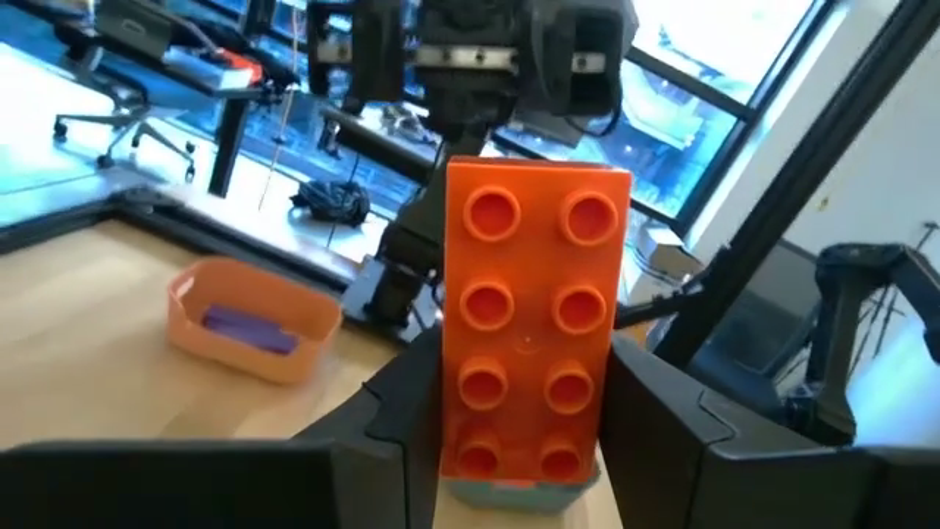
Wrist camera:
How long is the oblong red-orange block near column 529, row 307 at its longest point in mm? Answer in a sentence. The actual length of the oblong red-orange block near column 529, row 307 is close to 64 mm.
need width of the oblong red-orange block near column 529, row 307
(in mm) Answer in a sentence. From the image, the width of the oblong red-orange block near column 529, row 307 is estimated at 31 mm.
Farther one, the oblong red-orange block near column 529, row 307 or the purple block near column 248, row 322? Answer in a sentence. Of the oblong red-orange block near column 529, row 307 and the purple block near column 248, row 322, the one sitting further away is the purple block.
